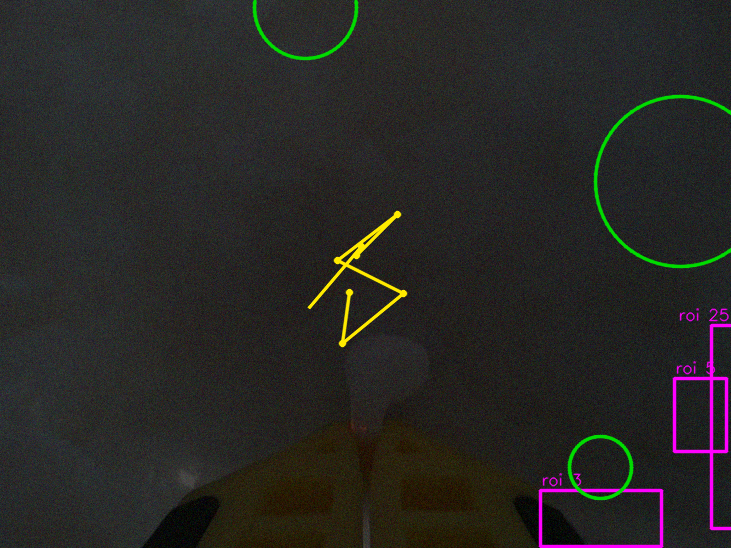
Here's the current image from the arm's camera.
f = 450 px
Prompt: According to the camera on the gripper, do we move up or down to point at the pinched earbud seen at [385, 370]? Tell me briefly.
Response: Up in the wrist-cam view.

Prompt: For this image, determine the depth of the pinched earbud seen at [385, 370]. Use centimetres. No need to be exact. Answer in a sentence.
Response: I'd estimate 9 cm.

